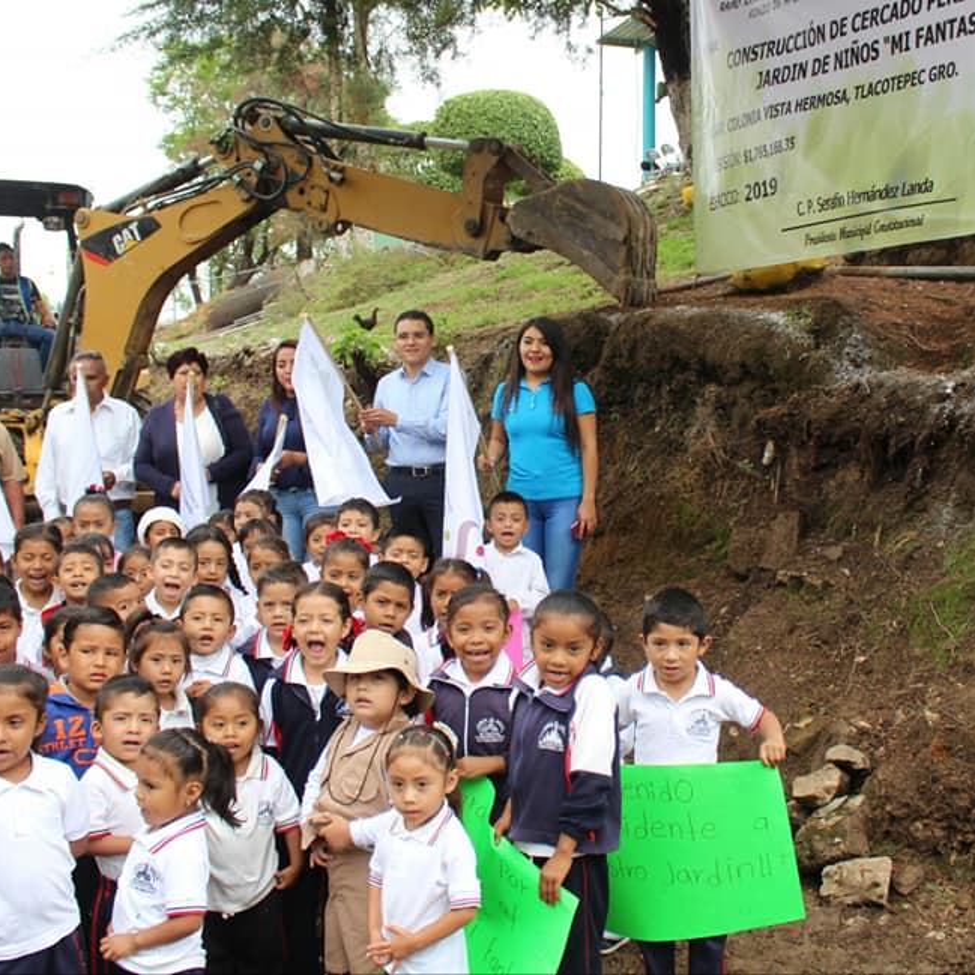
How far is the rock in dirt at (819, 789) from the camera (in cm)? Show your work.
Endpoints: (791, 799), (848, 776)
Physical span ≈ 24.5 cm
Apparent span = √((848 - 791)² + (799 - 776)²) = 61 px
Focal length ≈ 1250 px
Distance from the camera = focal length × physical span / apparent span = 1250 × 24.5 / 61 = 502.0 cm
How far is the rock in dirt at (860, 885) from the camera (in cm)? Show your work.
Endpoints: (820, 880), (892, 880)
Physical span ≈ 25.9 cm
Apparent span = 892 - 820 = 72 px
Distance from the camera = focal length × physical span / apparent span = 1250 × 25.9 / 72 = 449.7 cm
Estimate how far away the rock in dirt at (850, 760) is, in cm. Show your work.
Endpoints: (826, 750), (871, 768)
Physical span ≈ 19.3 cm
Apparent span = √((871 - 826)² + (768 - 750)²) = 48 px
Distance from the camera = focal length × physical span / apparent span = 1250 × 19.3 / 48 = 502.6 cm
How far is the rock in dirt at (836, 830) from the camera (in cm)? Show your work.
Endpoints: (795, 850), (866, 822)
Physical span ≈ 28.6 cm
Apparent span = √((866 - 795)² + (850 - 822)²) = 76 px
Distance from the camera = focal length × physical span / apparent span = 1250 × 28.6 / 76 = 470.4 cm
